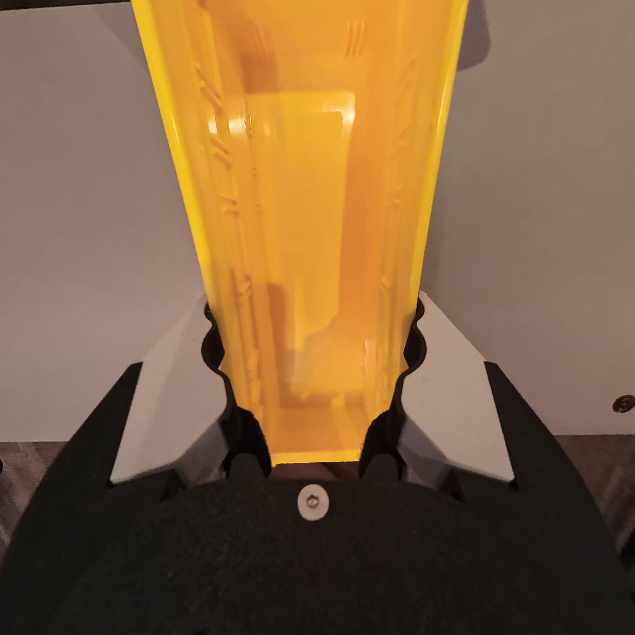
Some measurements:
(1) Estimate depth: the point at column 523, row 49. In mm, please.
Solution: around 276 millimetres
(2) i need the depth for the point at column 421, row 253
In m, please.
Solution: around 0.117 metres
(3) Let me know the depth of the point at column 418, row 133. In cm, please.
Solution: around 11.5 centimetres
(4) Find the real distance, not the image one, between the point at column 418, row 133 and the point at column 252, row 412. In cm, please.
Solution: around 18.2 centimetres
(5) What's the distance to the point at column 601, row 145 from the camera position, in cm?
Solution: around 30.4 centimetres
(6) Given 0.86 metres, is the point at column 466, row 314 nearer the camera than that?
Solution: yes
